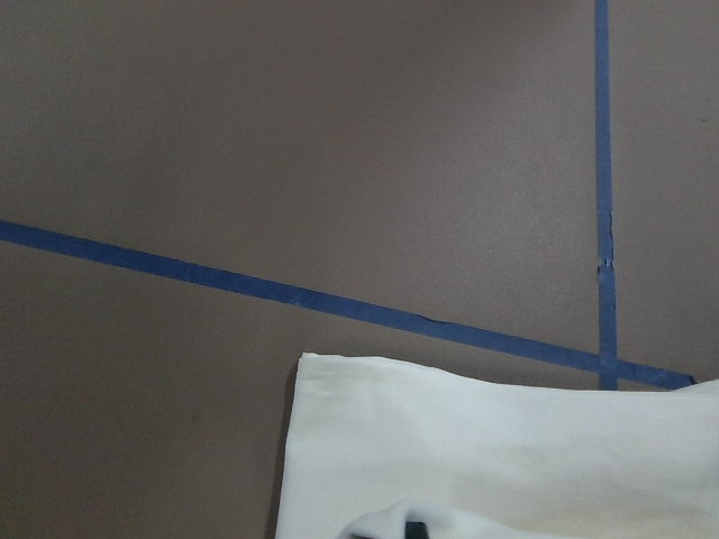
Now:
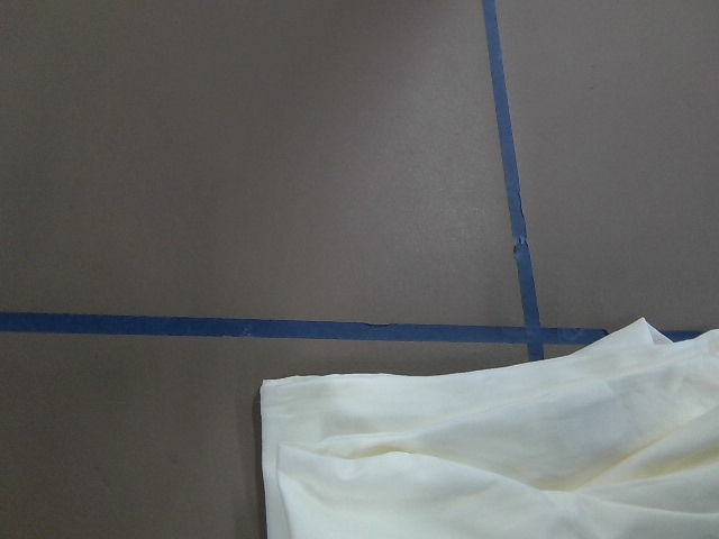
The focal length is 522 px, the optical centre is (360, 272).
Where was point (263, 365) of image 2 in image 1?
[307, 337]
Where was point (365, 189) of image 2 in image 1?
[444, 180]
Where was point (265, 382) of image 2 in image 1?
[306, 354]
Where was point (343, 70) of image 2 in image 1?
[440, 62]
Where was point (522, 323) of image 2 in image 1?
[597, 351]
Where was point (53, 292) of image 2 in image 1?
[111, 224]
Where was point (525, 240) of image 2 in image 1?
[611, 263]
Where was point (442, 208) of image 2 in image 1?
[523, 213]
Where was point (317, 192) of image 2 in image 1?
[393, 174]
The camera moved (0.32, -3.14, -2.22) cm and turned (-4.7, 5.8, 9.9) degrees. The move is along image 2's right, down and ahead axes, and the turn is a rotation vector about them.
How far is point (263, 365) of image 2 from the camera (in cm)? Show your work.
In image 1: (307, 337)
Lens distortion: small
Corrected for the turn = (307, 337) rotated by (4.7, -5.8, -9.9) degrees = (262, 307)
Parallax in y = 307 - 365 = -58 px
Pixels from centre = 307 - 272 = 35 px
Depth = (focal length * move down - pixels from centre * move ahead) / parallax = (522 * (-3.14) - 35 * (-2.22)) / (-58) = (-1639.08 - (-77.7)) / (-58) = -1561.38 / (-58) = 26.9 cm
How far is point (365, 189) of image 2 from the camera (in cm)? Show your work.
In image 1: (444, 180)
Lens distortion: small
Corrected for the turn = (444, 180) rotated by (4.7, -5.8, -9.9) degrees = (371, 128)
Parallax in y = 128 - 189 = -61 px
Pixels from centre = 128 - 272 = -144 px
Depth = (focal length * move down - pixels from centre * move ahead) / parallax = (522 * (-3.14) - (-144) * (-2.22)) / (-61) = (-1639.08 - 319.68) / (-61) = -1958.76 / (-61) = 32.1 cm
